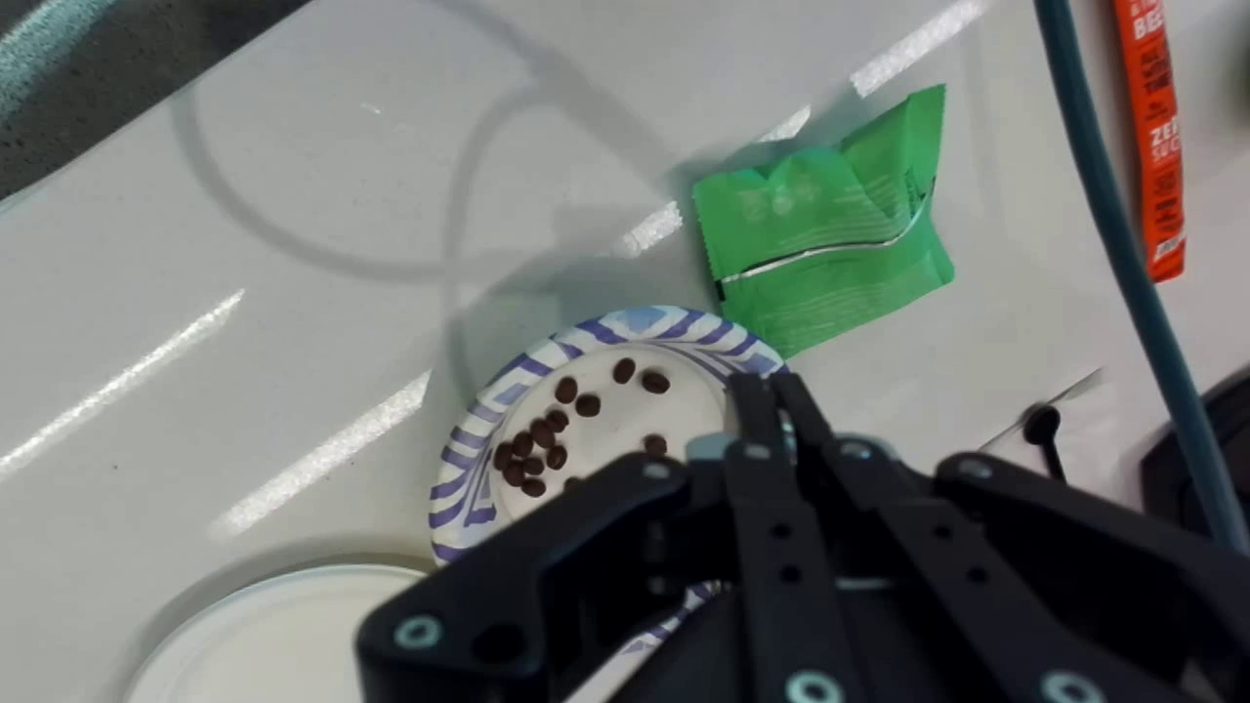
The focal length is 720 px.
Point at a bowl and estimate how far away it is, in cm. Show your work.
Location: (479, 419)
Edges: (438, 475), (756, 337)
Span in the image = √((756 − 438)² + (475 − 337)²) = 347 px
True span ≈ 11.8 cm
Distance from the camera = focal length × true span ÷ span in the image = 720 × 11.8 ÷ 347 = 24.5 cm
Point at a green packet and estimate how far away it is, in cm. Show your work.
Location: (830, 226)
Edges: (714, 281), (933, 193)
Span in the image = √((933 − 714)² + (281 − 193)²) = 236 px
True span ≈ 8.9 cm
Distance from the camera = focal length × true span ÷ span in the image = 720 × 8.9 ÷ 236 = 27.2 cm
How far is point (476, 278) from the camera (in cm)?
25.5
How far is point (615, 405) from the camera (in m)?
0.286
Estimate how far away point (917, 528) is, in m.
0.098
